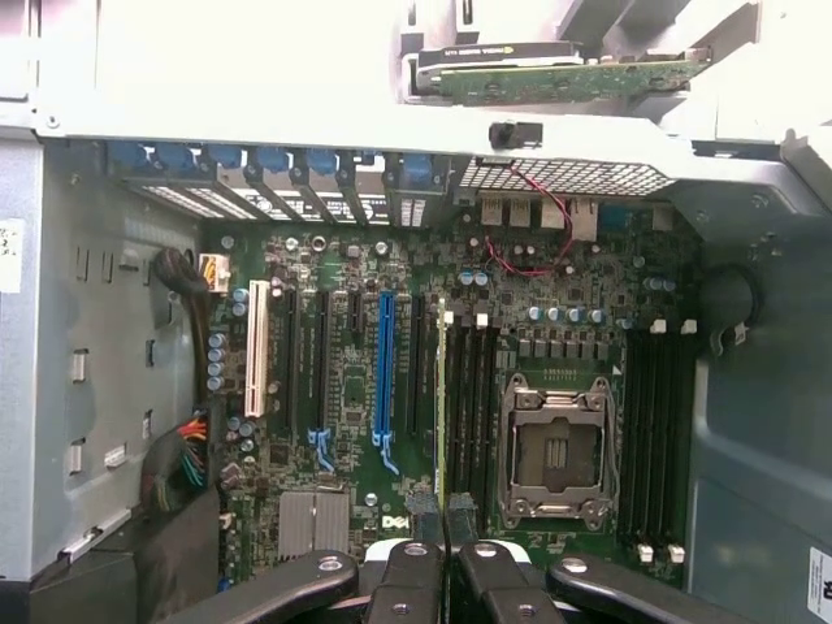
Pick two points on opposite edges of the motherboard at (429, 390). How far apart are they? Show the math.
True size ≈ 31.4 cm
Edge pixels: (212, 391), (687, 390)
Size in pixels = √((687 - 212)² + (391 - 390)²) = 475 px
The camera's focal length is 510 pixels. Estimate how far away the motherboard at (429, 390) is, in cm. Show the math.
Depth = focal length × true size / size in pixels = 510 × 31.4 / 475 = 33.7 cm
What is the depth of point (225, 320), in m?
0.334
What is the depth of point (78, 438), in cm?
21.6
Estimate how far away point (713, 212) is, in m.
0.264
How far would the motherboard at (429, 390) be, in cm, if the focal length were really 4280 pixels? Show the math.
Depth = focal length × true size / size in pixels = 4280 × 31.4 / 475 = 282.9 cm
